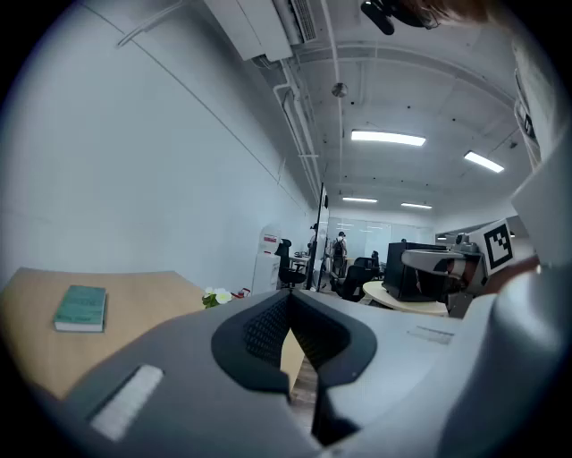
Prompt: Give me the range from the camera to point (400,229). [cm] Just the number.
Response: 399

Prompt: Point (292,207) from point (295,146), distance, in cm? Just the number.
Response: 142

Prompt: What's the distance from my viewpoint to point (296,203), in cm? Just the number.
Response: 337

